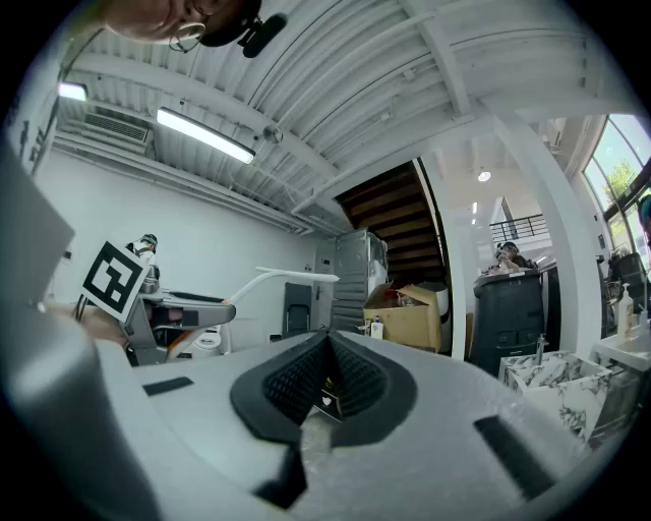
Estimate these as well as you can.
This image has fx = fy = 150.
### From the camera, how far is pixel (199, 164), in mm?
1772

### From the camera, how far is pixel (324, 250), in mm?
4069

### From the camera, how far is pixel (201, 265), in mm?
2125

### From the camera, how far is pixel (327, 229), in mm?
3367

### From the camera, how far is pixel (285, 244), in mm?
3284

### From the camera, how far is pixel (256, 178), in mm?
2251

